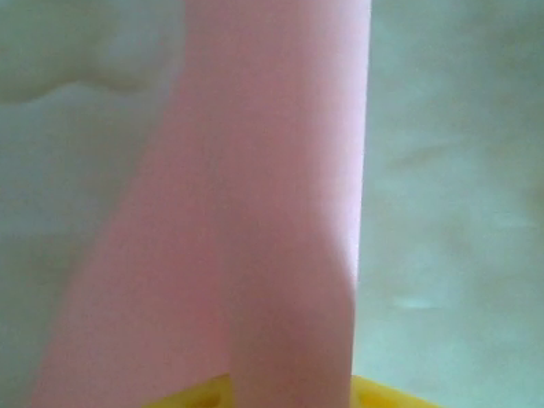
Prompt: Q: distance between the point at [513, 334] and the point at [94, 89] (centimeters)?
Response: Best guess: 16.6 centimeters.

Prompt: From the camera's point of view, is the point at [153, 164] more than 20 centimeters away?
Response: No

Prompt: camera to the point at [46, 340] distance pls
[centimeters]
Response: Its depth is about 12.3 centimeters.

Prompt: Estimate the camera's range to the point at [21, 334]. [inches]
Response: Roughly 4.8 inches.

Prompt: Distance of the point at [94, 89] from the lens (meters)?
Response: 0.131 meters, roughly.

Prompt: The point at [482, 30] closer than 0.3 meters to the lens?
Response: Yes

